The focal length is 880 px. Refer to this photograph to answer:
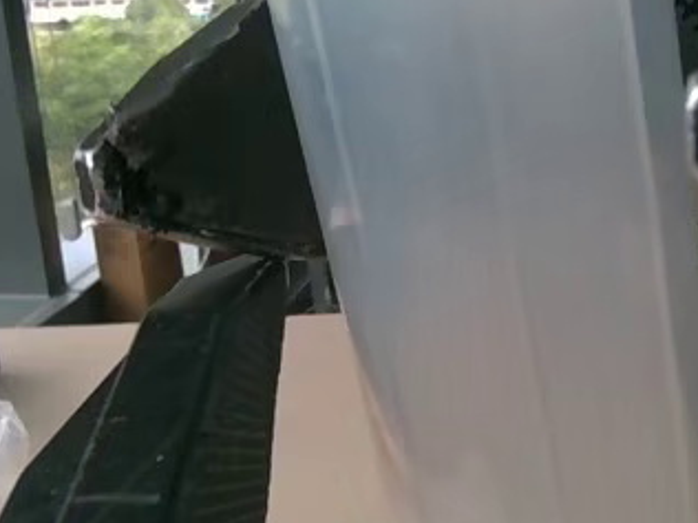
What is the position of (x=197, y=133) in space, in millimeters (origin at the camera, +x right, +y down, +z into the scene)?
(-14, -12, 81)

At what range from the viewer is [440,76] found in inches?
2.85

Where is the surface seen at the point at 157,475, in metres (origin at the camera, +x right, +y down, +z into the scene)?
(-0.013, 0.015, 0.063)

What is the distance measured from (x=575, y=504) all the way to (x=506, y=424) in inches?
0.41

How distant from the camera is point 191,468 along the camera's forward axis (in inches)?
2.51

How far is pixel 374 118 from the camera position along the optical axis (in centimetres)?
7.7

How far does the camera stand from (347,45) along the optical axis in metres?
0.075

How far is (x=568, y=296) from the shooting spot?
76 millimetres

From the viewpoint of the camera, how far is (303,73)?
80 mm

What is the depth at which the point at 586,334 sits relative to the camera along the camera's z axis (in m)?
0.076

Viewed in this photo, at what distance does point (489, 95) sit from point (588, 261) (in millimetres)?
16

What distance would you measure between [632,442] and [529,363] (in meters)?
0.012

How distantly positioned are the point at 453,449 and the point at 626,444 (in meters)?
0.016

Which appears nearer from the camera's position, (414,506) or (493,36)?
(493,36)

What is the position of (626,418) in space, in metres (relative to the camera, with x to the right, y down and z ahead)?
(0.025, 0.014, 0.079)

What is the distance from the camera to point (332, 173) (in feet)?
0.270

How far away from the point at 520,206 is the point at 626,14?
0.059ft

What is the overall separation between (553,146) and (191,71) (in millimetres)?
34

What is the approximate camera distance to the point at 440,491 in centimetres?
8.8
